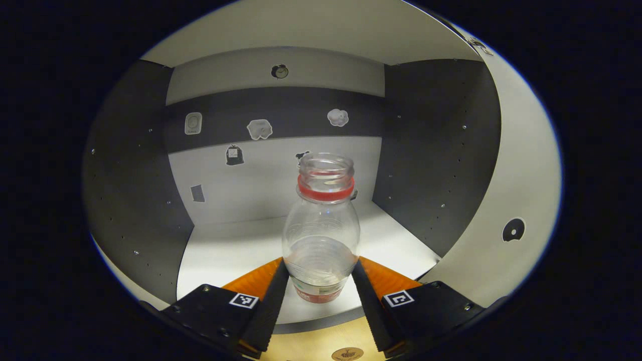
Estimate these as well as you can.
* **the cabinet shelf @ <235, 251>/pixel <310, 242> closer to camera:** pixel <310, 242>
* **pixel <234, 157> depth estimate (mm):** 269
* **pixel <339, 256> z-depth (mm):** 95
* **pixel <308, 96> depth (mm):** 267
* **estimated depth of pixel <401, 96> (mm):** 273
